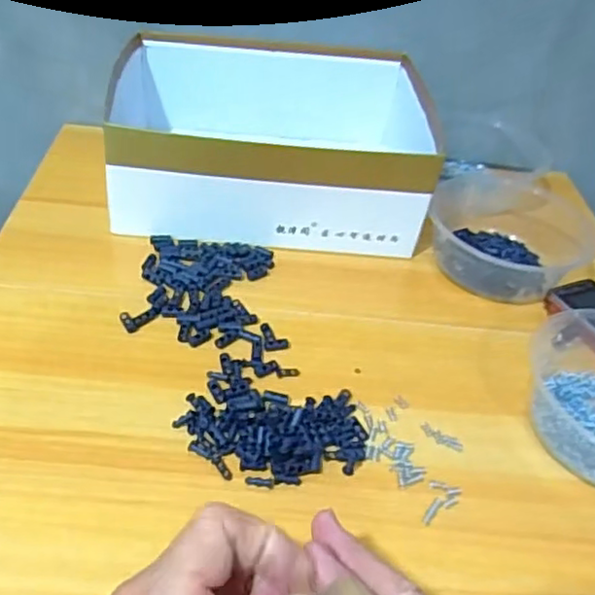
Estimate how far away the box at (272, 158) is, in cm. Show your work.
Edges: (102, 131), (443, 158)
Real size ≈ 34.6 cm
Apparent size = √((443 − 102)² + (158 − 131)²) = 342 px
Focal length ≈ 640 px
Depth = focal length × real size ÷ apparent size = 640 × 34.6 ÷ 342 = 64.7 cm
